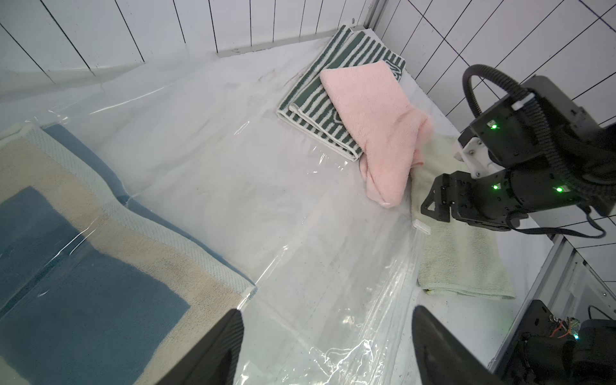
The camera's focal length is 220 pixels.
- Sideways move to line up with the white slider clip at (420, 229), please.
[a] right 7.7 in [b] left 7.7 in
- a
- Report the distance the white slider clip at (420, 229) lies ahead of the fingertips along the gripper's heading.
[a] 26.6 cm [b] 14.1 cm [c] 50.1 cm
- a
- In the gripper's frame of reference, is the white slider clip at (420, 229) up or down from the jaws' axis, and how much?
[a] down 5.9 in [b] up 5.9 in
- a
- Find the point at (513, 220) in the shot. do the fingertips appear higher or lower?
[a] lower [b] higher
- a
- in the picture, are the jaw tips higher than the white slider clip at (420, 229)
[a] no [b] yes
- a
